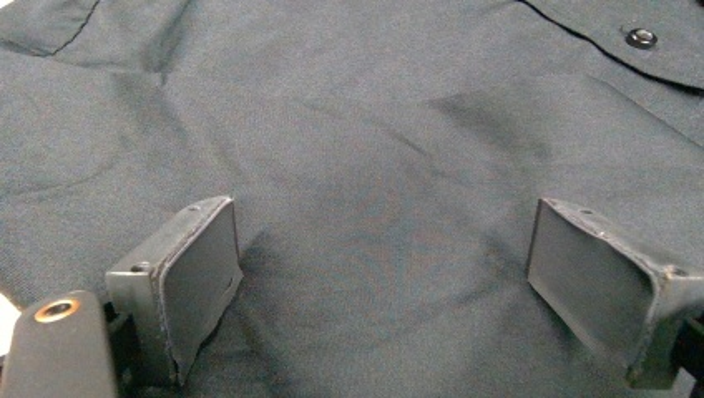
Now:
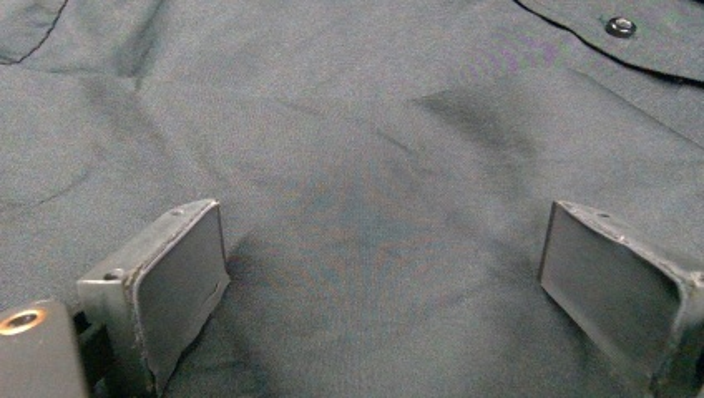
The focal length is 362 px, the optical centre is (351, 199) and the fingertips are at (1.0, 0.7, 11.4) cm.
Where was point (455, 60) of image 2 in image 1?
[473, 65]
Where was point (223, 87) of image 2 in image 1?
[245, 84]
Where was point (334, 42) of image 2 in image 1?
[354, 44]
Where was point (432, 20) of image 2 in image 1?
[451, 26]
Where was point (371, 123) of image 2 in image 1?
[387, 124]
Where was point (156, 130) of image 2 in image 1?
[179, 124]
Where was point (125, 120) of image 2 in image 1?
[150, 113]
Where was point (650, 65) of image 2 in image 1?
[670, 76]
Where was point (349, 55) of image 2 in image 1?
[368, 58]
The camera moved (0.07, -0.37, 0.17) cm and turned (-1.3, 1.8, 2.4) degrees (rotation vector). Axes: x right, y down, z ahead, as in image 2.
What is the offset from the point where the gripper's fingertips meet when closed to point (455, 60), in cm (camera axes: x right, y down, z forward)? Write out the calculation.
In image 1: (473, 65)
Lens distortion: small
With the camera's turn undone = (473, 65) rotated by (1.3, -1.8, -2.4) degrees = (456, 52)
Disparity in y = 52 - 60 = -8 px, too small to triangulate
Depth by eye ≈ 13.3 cm
Right of the camera = (x - centre x) · depth / focal length = (455 - 351) · 13.3 / 362 = 3.8 cm
Down from the camera = (y - centre y) · depth / focal length = (60 - 199) · 13.3 / 362 = -5.1 cm
From the fingertips = (right, down, depth) - fingertips = (3.8, -5.1, 13.3) - (1.0, 0.7, 11.4) = (2.8, -5.8, 1.9) cm
Is that point where the fingertips would close? no
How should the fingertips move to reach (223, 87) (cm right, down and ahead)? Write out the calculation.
In image 1: (245, 84)
Lens distortion: small
With the camera's turn undone = (245, 84) rotated by (1.3, -1.8, -2.4) degrees = (227, 79)
Disparity in y = 79 - 87 = -8 px, too small to triangulate
Depth by eye ≈ 12.8 cm
Right of the camera = (x - centre x) · depth / focal length = (223 - 351) · 12.8 / 362 = -4.5 cm
Down from the camera = (y - centre y) · depth / focal length = (87 - 199) · 12.8 / 362 = -4.0 cm
From the fingertips = (right, down, depth) - fingertips = (-4.5, -4.0, 12.8) - (1.0, 0.7, 11.4) = (-5.5, -4.7, 1.4) cm
Is that point where the fingertips would close? no
